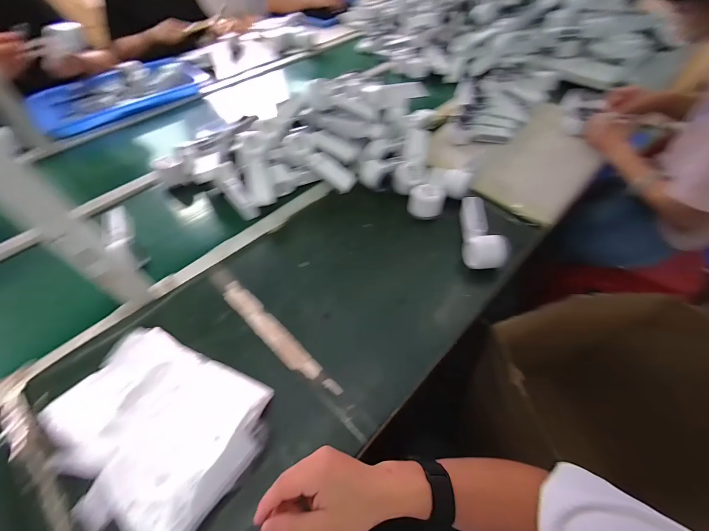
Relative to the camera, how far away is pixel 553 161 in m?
0.840

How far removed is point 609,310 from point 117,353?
87.8 centimetres

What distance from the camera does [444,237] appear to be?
599 mm

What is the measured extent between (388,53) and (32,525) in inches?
55.19

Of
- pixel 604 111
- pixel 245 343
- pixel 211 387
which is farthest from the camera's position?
pixel 604 111

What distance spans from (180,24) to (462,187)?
1.400m

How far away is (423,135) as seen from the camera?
2.328ft

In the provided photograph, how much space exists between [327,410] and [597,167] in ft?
2.729

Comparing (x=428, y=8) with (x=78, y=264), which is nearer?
(x=78, y=264)

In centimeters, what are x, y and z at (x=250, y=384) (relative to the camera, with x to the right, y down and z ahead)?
(-14.3, 16.4, 41.2)

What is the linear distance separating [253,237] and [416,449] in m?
0.684

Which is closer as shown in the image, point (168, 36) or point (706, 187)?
point (706, 187)

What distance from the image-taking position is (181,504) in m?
0.321

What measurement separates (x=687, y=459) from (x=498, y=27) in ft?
4.295

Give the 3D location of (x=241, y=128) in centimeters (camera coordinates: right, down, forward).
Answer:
(-27.4, -33.3, 73.0)

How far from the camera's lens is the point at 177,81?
988 millimetres

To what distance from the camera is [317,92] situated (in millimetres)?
700

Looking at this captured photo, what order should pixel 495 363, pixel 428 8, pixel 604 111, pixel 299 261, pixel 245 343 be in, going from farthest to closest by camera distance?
pixel 428 8, pixel 604 111, pixel 495 363, pixel 299 261, pixel 245 343

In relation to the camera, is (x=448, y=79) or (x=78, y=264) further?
(x=448, y=79)

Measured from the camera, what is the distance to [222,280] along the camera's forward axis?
54.0cm

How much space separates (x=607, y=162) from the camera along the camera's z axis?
71.4 centimetres

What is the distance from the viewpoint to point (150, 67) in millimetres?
1023

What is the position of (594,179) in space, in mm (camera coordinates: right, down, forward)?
(602, -216, 752)
